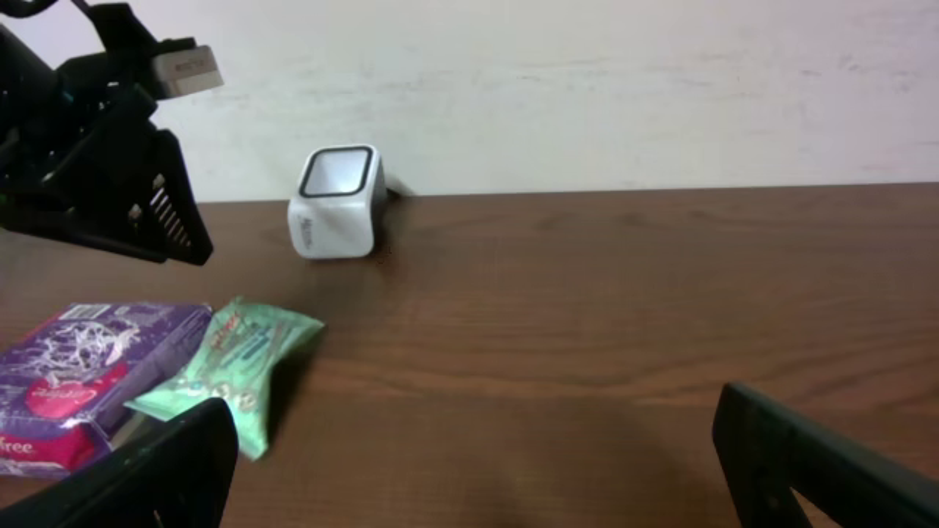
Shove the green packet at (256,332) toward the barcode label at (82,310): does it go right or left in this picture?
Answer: left
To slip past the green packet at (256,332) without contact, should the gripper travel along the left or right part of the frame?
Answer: right
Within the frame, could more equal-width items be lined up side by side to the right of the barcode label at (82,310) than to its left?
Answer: yes
